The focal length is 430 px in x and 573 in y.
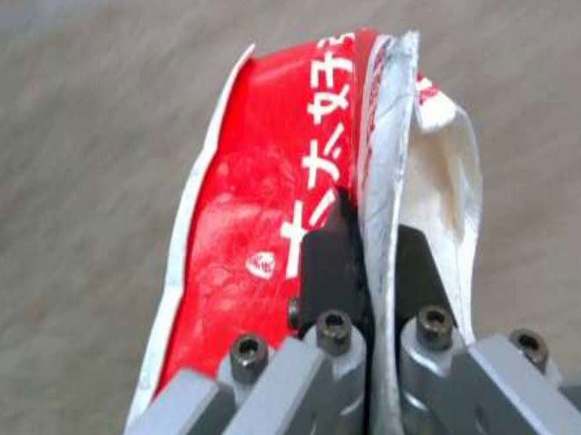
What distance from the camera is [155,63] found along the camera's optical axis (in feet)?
1.613

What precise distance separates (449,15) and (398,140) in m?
0.489

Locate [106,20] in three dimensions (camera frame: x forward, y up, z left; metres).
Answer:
(0.546, 0.185, 0.227)

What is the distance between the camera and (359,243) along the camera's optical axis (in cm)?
12.0

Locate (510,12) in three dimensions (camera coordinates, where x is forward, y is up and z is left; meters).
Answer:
(0.532, 0.200, -0.286)

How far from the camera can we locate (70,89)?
1.544 ft

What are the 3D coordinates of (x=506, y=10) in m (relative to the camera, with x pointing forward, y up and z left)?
(0.538, 0.205, -0.284)

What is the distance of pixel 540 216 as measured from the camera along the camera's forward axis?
346 mm

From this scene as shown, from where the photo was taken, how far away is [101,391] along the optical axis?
0.282 metres

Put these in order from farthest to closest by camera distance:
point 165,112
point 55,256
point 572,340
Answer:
point 165,112
point 55,256
point 572,340

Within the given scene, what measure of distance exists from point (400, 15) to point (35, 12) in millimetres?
466

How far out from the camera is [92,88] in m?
0.471

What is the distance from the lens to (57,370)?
0.956 ft

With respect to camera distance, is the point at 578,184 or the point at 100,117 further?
the point at 100,117

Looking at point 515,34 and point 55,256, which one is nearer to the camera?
point 55,256

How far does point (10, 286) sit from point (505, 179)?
1.349 ft

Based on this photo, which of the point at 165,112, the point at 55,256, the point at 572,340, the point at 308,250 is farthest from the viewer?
the point at 165,112

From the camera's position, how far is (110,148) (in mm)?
415

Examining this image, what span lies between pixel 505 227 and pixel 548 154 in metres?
0.096

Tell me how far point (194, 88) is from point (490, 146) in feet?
1.004

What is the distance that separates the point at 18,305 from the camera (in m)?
0.322

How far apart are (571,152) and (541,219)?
0.285 ft
